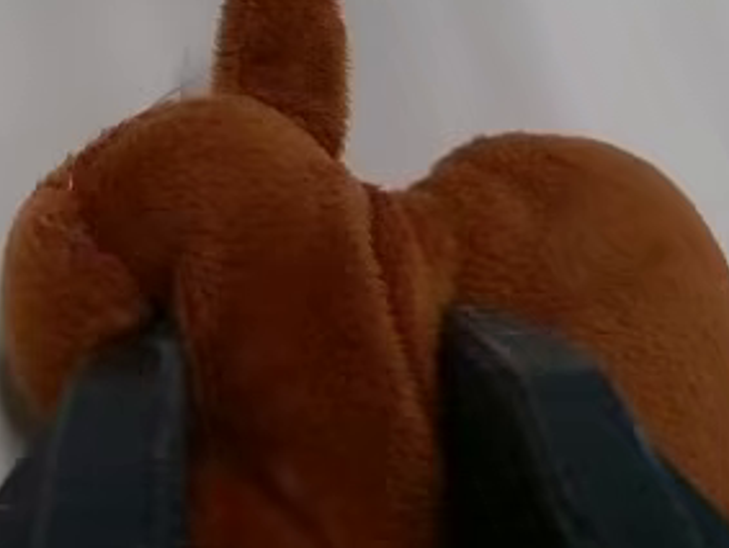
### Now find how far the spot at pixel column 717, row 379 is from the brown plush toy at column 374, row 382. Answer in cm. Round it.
roughly 5 centimetres

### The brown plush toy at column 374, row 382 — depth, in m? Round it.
roughly 0.09 metres

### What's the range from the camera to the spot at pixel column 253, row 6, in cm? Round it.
roughly 12 centimetres

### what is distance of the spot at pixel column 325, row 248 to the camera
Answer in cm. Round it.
roughly 9 centimetres

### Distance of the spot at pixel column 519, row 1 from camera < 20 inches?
yes

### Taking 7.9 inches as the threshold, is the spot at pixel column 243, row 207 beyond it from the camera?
no

